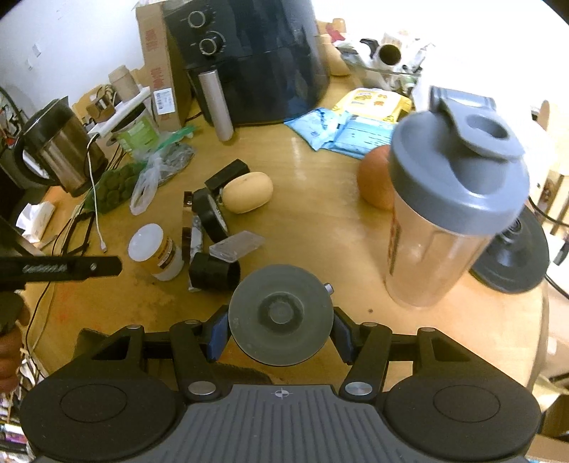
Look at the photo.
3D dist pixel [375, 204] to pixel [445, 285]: 15 cm
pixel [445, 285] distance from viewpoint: 19 cm
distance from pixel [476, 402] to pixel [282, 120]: 51 cm
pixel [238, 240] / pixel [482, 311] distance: 30 cm
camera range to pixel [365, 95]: 41 cm
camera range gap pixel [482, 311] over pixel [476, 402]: 18 cm
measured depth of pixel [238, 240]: 32 cm
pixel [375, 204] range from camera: 31 cm
